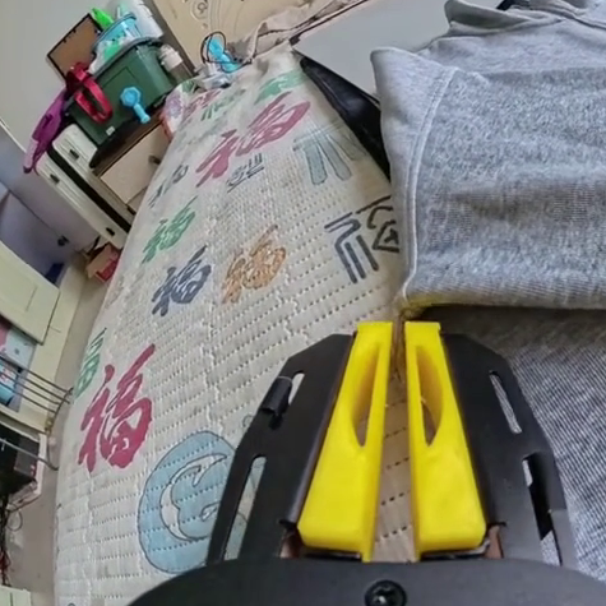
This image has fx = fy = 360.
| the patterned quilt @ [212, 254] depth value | 39.7 centimeters |
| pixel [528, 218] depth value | 16.2 centimeters |
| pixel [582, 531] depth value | 8.8 centimeters |
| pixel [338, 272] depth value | 26.0 centimeters |
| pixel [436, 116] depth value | 25.8 centimeters |
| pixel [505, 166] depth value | 19.3 centimeters |
